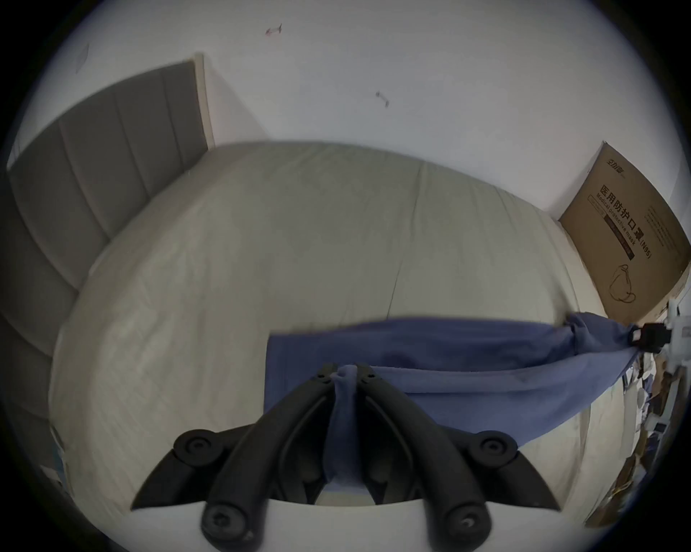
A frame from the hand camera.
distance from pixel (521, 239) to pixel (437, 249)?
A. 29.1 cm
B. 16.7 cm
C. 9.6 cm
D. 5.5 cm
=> A
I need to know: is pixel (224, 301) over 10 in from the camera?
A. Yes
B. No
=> B
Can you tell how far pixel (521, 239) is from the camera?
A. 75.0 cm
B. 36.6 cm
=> B
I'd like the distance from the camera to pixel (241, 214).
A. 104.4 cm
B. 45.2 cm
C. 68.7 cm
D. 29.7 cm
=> D
